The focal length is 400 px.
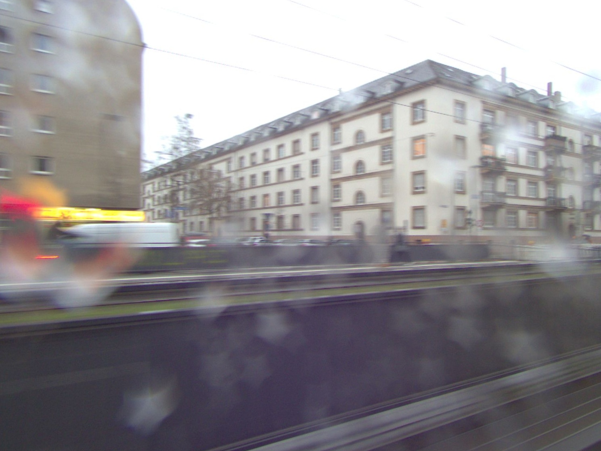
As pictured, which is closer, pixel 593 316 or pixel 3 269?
pixel 593 316

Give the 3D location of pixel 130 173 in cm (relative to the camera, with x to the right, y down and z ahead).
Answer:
(-1290, -377, 3048)

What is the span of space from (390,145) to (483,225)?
11.4 meters

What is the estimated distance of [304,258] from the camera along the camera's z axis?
15.2m

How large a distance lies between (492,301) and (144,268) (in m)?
11.2

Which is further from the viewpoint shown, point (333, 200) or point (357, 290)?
point (333, 200)

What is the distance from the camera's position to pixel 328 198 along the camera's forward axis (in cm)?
4633

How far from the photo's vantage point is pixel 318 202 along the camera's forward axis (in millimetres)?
47833

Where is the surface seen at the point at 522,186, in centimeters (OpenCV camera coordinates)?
(2338, -395, 4158)

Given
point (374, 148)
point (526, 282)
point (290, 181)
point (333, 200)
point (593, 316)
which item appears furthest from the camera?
point (290, 181)

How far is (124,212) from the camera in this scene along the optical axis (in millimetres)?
30335

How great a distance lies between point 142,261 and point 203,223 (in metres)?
62.3

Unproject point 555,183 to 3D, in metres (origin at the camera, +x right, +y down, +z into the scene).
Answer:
(28.96, -4.60, 44.65)

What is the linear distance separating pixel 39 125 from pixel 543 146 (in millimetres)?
48102

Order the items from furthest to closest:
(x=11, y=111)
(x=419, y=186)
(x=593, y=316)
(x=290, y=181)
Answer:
(x=290, y=181), (x=419, y=186), (x=11, y=111), (x=593, y=316)

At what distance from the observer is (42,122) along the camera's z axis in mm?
30567

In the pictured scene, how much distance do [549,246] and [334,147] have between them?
2502cm

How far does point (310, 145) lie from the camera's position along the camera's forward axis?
49173 mm

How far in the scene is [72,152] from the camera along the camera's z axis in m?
28.6

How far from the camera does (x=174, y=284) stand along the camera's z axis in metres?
10.5

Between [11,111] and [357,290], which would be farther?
[11,111]

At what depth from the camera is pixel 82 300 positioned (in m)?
10.6

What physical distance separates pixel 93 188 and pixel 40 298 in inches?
886
